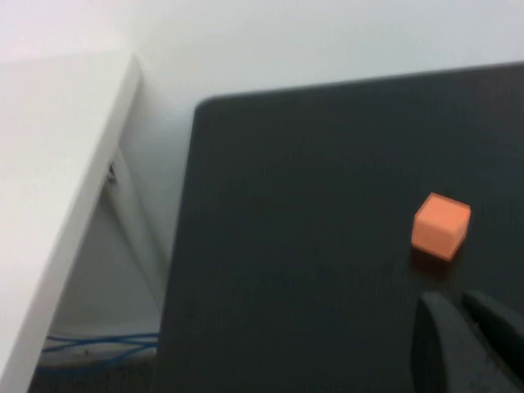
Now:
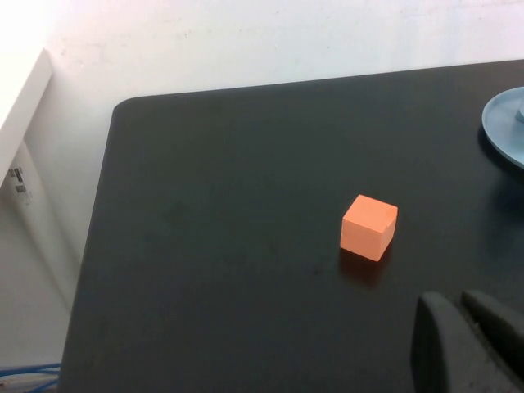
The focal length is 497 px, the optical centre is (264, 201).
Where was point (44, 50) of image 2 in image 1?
[134, 54]
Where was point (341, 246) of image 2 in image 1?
[413, 243]
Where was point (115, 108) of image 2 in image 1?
[196, 107]
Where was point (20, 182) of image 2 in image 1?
[113, 176]
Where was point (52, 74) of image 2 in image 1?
[140, 76]
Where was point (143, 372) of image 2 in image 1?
[230, 353]
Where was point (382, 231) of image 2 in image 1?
[454, 230]
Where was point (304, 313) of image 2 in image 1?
[376, 306]
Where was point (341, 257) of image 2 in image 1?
[412, 254]
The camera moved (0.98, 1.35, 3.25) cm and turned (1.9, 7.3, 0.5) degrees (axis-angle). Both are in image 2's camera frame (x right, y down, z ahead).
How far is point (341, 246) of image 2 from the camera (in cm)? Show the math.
In image 1: (413, 243)
Lens distortion: small
Corrected for the turn = (413, 243) rotated by (-1.9, -7.3, -0.5) degrees = (347, 257)
Disparity in y = 257 - 246 = 11 px
Pixels from centre = 257 - 201 = 56 px
Depth = (focal length * move down - pixels from centre * move ahead) / disparity = (497 * 1.35 - 56 * 3.25) / 11 = (670.95 - 182) / 11 = 488.95 / 11 = 44.4 cm
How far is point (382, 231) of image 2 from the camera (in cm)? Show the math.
In image 1: (454, 230)
Lens distortion: small
Corrected for the turn = (454, 230) rotated by (-1.9, -7.3, -0.5) degrees = (385, 244)
Disparity in y = 244 - 231 = 13 px
Pixels from centre = 244 - 201 = 43 px
Depth = (focal length * move down - pixels from centre * move ahead) / disparity = (497 * 1.35 - 43 * 3.25) / 13 = (670.95 - 139.75) / 13 = 531.2 / 13 = 40.9 cm
